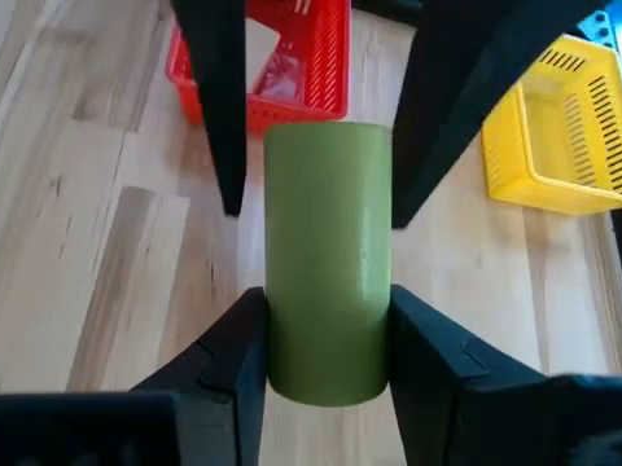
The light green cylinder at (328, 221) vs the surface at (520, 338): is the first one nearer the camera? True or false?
True.
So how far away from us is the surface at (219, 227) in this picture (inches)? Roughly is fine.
11 in.
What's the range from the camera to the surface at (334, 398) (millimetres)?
91 mm.
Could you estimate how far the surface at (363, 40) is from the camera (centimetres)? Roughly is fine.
37 cm.
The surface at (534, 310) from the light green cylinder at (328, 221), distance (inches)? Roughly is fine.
12 in.
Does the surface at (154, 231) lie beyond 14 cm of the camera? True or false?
True.
